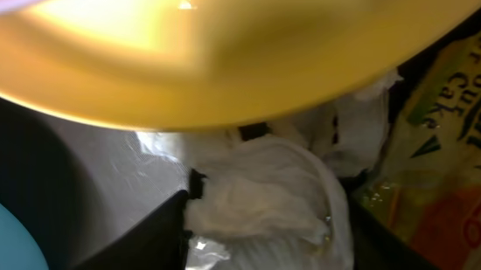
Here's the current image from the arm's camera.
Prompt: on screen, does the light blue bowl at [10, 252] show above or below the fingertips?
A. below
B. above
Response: A

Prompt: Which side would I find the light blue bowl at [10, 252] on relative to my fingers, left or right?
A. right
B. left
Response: B

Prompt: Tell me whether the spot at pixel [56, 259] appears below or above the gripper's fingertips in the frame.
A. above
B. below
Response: B

